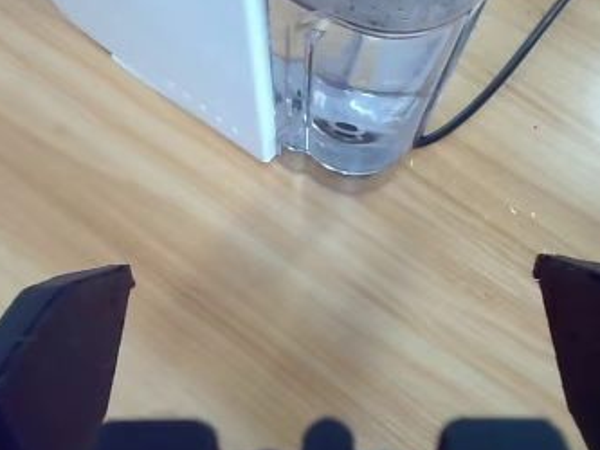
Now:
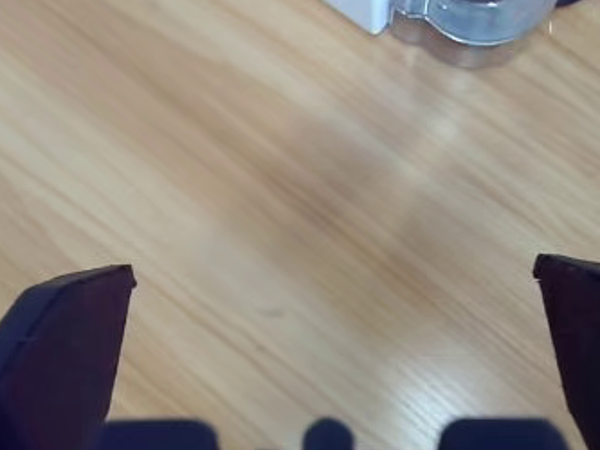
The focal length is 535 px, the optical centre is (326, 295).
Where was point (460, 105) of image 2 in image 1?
[342, 223]
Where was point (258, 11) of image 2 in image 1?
[162, 139]
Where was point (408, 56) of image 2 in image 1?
[296, 182]
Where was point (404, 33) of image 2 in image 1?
[291, 163]
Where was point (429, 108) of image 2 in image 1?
[316, 226]
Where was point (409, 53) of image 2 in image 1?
[297, 179]
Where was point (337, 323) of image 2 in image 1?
[233, 421]
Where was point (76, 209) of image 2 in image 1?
out of view
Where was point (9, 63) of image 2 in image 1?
out of view
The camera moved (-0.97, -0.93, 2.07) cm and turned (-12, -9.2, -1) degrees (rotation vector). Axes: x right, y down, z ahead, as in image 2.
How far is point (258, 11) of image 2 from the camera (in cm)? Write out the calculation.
In image 1: (162, 139)
Lens distortion: small
Without the rotation = (162, 139) rotated by (12, 9.2, 1) degrees = (246, 14)
Parallax in x = 246 − 258 = -12 px
Pixels from centre = 246 − 326 = -80 px
Depth = (focal length × move right − pixels from centre × move ahead) / parallax = (535 × (-0.97) − (-80) × 2.07) / (-12) = (-518.95 − (-165.6)) / (-12) = -353.35 / (-12) = 29.4 cm
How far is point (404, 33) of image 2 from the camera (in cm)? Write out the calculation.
In image 1: (291, 163)
Lens distortion: small
Without the rotation = (291, 163) rotated by (12, 9.2, 1) degrees = (382, 35)
Parallax in x = 382 − 404 = -22 px
Pixels from centre = 382 − 326 = 56 px
Depth = (focal length × move right − pixels from centre × move ahead) / parallax = (535 × (-0.97) − 56 × 2.07) / (-22) = (-518.95 − 115.92) / (-22) = -634.87 / (-22) = 28.9 cm
